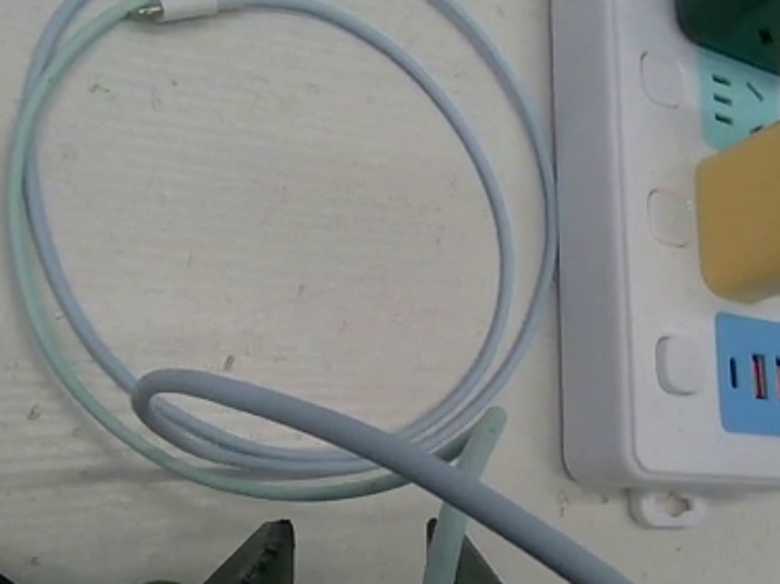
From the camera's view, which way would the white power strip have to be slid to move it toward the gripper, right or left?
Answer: left
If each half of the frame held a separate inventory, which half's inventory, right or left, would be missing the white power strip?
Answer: left
